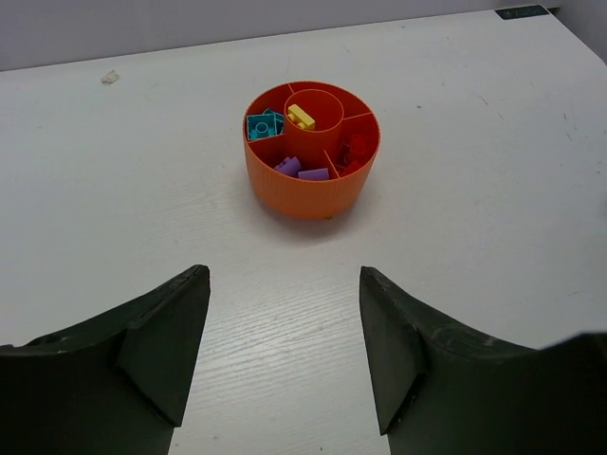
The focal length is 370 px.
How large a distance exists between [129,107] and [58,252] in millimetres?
235

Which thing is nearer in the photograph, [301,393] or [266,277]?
[301,393]

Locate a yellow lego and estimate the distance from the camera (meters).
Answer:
[302, 117], 0.372 meters

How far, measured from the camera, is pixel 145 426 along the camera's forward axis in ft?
0.29

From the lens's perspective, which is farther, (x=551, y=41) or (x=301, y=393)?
(x=551, y=41)

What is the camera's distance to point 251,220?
45.1 centimetres

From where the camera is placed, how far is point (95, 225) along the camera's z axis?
43.6cm

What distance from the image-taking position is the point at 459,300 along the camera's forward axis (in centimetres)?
41.6

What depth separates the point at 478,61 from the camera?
24.98 inches

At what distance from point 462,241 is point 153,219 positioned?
14.78 inches

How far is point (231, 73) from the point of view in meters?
0.58

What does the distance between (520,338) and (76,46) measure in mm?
717

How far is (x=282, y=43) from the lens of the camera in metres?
0.62

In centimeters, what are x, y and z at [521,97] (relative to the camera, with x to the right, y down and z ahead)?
(36.2, -21.6, 59.4)

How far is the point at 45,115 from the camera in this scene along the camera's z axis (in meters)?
0.52

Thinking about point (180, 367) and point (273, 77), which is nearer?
point (180, 367)

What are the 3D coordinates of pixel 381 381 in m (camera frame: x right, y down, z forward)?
(0.025, 0.044, 0.107)

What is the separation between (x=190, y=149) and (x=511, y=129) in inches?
18.62
